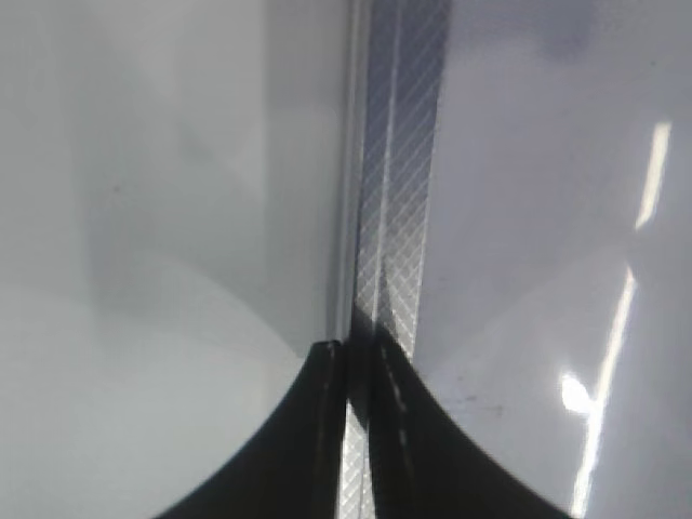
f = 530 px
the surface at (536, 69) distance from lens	13.8 cm
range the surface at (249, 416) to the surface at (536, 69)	12.3 cm
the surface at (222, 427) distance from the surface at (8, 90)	10.1 cm
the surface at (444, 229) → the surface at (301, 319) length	4.7 cm
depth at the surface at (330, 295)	15.0 cm
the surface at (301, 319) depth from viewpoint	14.8 cm
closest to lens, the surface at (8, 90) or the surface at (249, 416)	The surface at (8, 90)
